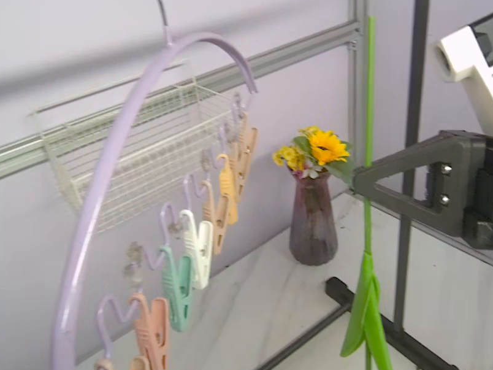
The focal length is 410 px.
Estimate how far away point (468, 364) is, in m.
0.65
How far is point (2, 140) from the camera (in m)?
0.58
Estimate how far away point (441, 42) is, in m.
0.28
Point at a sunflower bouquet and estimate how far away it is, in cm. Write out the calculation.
Position in the image: (316, 155)
Endpoints: (279, 149), (349, 156)
Size in pixels = sqrt((349 - 279)**2 + (156 - 149)**2) = 70 px
Real size ~ 12.3 cm
Distance = focal length * real size / size in pixels = 410 * 12.3 / 70 = 72.0 cm
